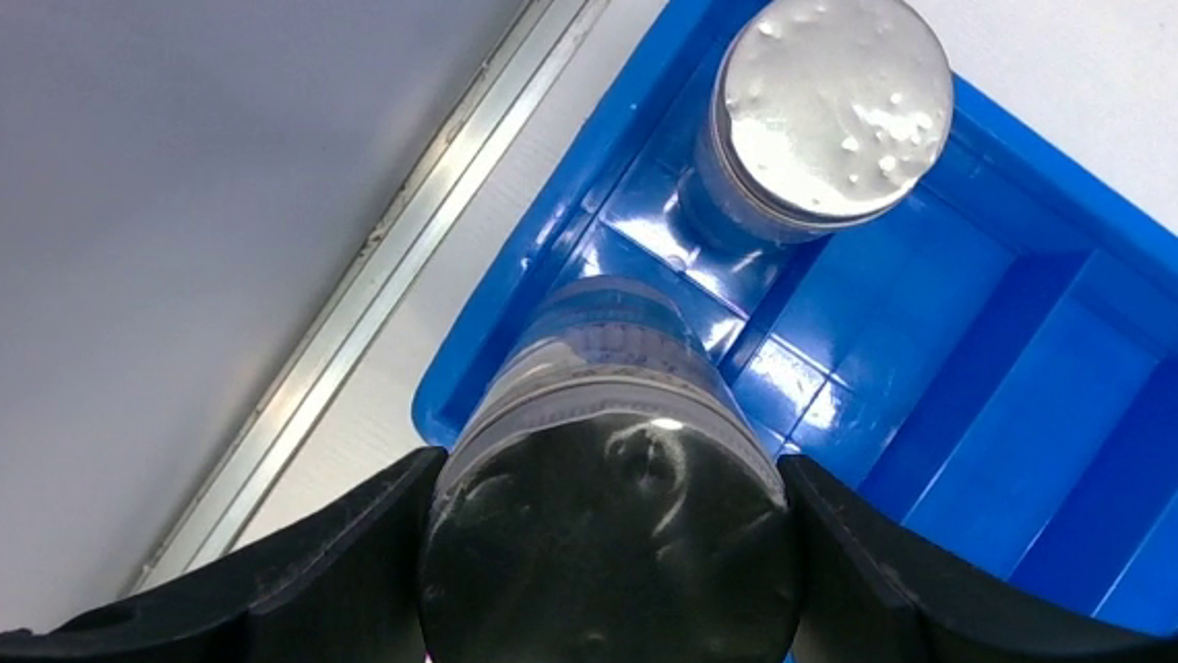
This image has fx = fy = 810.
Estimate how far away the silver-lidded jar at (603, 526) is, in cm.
11.7
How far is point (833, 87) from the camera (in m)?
0.19
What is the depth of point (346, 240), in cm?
35.2
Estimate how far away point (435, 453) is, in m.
0.14
